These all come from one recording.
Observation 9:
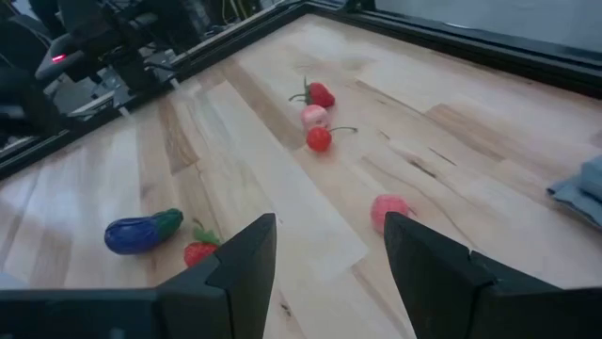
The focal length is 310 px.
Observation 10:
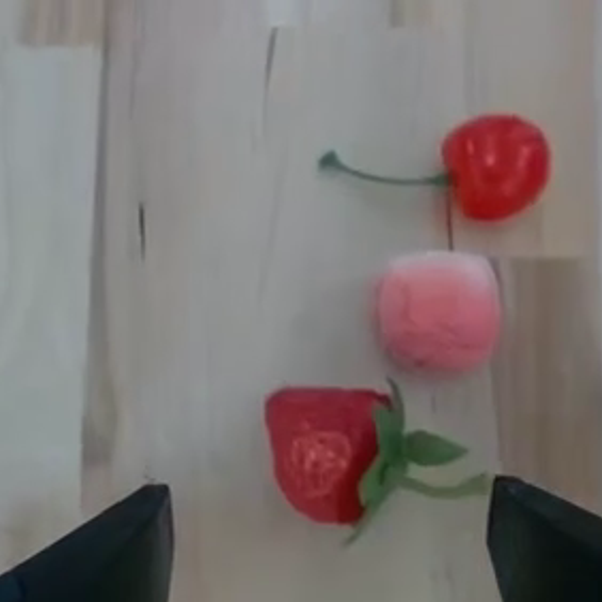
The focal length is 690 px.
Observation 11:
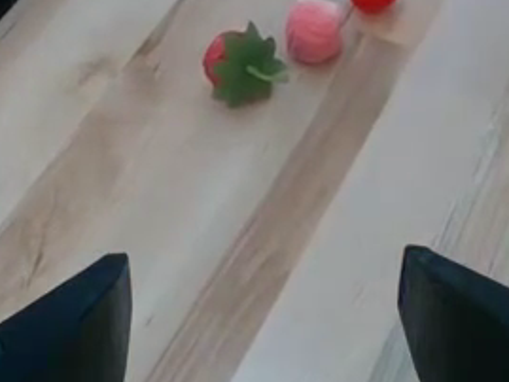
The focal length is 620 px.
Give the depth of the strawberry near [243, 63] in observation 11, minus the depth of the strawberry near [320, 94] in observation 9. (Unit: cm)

-7.7 centimetres

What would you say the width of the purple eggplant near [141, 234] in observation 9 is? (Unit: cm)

3.1 centimetres

